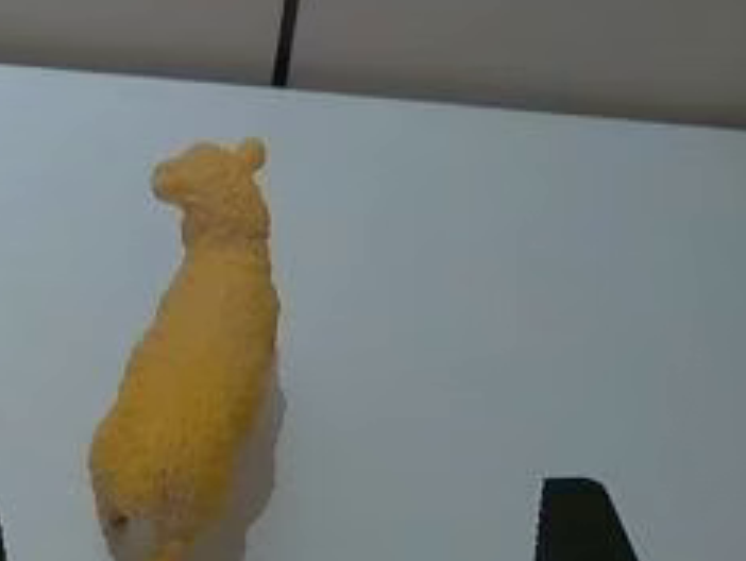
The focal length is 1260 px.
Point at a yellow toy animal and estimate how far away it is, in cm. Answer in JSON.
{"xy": [189, 377], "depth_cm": 24.1}
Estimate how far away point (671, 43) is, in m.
0.417
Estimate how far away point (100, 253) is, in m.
0.339
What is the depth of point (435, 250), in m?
0.360
